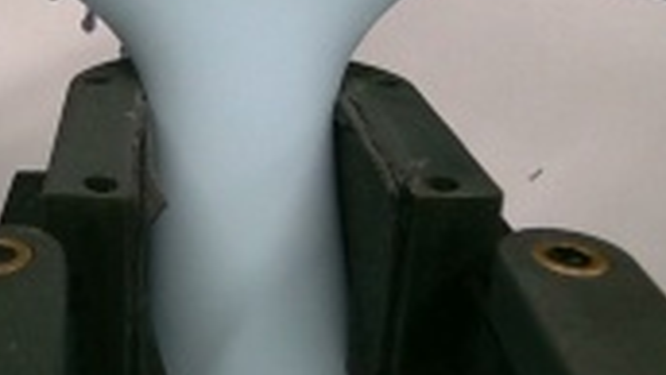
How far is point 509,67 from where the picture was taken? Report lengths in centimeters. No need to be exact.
Roughly 42 centimeters.

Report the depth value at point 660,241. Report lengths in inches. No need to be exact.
It's 14 inches away.

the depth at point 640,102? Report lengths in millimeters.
Somewhere near 421 millimeters.

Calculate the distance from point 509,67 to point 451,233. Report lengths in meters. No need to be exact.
Just about 0.35 meters.

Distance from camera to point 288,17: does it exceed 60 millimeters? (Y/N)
Y.

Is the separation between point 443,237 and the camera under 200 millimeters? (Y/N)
Y.

